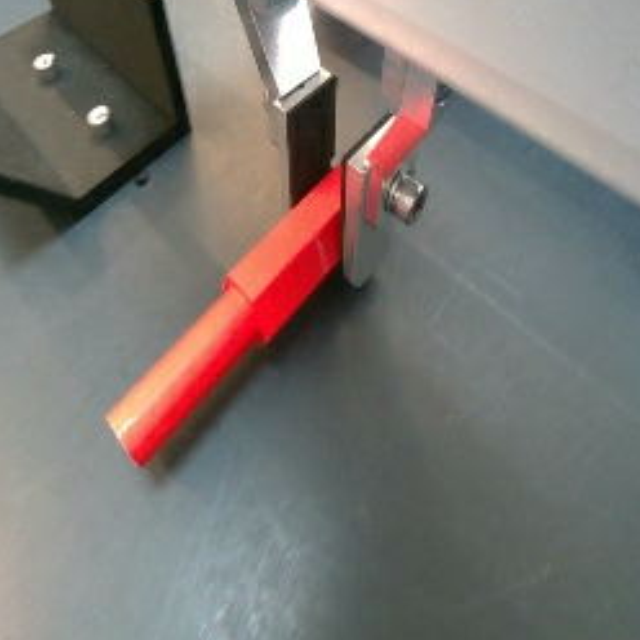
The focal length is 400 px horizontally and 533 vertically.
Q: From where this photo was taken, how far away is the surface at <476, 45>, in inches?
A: 2.6in
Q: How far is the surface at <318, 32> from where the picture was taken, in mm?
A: 226mm
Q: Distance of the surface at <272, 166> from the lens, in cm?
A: 17.9cm
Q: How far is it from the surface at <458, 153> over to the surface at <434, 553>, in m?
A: 0.131m
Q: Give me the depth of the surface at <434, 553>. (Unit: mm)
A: 113mm
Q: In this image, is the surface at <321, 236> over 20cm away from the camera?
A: no
